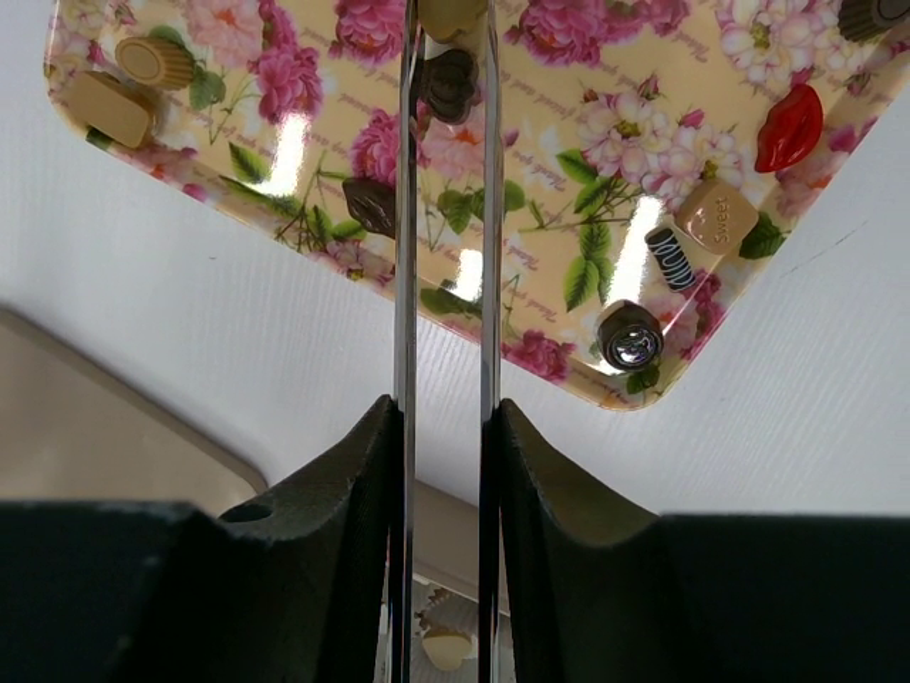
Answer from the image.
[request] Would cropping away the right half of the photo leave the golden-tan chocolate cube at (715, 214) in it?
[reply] No
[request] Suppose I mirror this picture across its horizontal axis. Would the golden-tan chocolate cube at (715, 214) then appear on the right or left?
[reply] Right
